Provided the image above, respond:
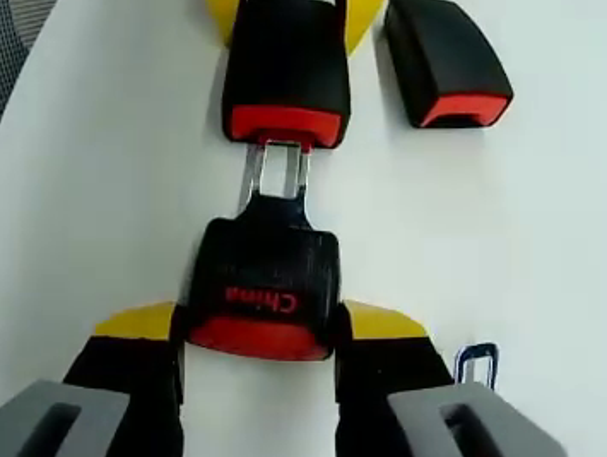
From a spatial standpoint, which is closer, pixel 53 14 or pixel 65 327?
pixel 65 327

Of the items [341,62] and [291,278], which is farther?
[341,62]

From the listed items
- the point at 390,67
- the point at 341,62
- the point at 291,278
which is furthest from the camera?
the point at 390,67

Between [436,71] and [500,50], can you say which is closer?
[436,71]

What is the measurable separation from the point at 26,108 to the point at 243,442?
0.19m

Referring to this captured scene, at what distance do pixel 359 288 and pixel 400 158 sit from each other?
0.205ft

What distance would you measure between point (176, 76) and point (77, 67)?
59mm

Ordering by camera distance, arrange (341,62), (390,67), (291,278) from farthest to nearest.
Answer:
(390,67), (341,62), (291,278)

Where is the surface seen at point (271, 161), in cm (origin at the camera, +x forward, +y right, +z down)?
(14.3, -1.3, -2.7)

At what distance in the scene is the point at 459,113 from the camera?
6.09 inches

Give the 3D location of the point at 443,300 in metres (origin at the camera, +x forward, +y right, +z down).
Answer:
(0.149, 0.062, 0.033)

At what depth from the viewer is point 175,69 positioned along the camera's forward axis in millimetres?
158

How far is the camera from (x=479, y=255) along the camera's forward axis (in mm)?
156

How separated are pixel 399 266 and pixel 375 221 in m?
0.02

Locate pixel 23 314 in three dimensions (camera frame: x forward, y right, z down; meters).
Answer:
(0.119, -0.116, 0.044)

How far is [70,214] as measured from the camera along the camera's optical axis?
0.13m

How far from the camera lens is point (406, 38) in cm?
15.3

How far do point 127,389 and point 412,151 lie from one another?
0.15 metres

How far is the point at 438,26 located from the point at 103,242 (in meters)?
0.18

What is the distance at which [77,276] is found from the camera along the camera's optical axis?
0.420 ft

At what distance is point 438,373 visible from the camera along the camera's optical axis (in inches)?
3.12

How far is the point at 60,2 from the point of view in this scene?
6.29 inches

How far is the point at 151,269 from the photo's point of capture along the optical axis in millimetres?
134
